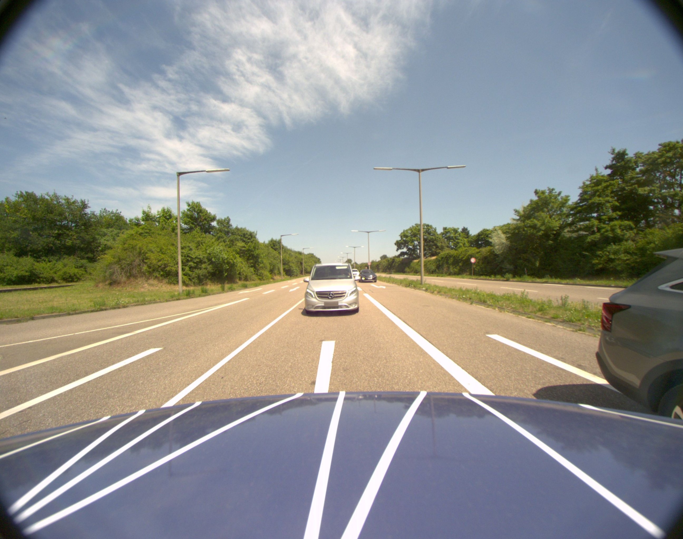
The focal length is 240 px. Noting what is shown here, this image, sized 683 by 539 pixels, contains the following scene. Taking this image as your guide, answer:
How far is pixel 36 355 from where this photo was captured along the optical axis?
17.8ft

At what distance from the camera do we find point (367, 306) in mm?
10633

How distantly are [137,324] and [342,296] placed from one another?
7334 millimetres

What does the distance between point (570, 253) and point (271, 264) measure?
41355mm

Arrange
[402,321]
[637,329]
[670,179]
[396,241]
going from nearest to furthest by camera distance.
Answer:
[637,329]
[402,321]
[670,179]
[396,241]

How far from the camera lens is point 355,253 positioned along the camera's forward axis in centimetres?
7695

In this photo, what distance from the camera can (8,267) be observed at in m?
26.7

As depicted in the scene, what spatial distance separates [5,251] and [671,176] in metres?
70.9

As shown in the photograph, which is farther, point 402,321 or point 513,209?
point 513,209

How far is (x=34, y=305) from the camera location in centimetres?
1298

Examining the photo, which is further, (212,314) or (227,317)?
(212,314)

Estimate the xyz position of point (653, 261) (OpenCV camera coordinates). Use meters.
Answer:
(20.49, -0.72, 15.83)

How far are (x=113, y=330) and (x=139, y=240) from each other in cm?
1976

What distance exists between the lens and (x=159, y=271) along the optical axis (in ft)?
69.4

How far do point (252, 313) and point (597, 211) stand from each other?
28330 millimetres

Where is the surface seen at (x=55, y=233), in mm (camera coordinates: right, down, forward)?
(-41525, -5633, 34724)

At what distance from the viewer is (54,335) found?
24.0 feet

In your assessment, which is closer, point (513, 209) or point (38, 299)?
point (38, 299)

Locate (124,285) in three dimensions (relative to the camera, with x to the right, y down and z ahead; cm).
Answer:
(-1835, 109, 2014)

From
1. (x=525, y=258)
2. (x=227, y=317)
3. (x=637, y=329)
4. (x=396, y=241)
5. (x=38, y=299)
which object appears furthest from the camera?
(x=396, y=241)

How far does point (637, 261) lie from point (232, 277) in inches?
1398

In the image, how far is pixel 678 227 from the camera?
15456mm

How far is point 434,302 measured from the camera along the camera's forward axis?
11263 mm
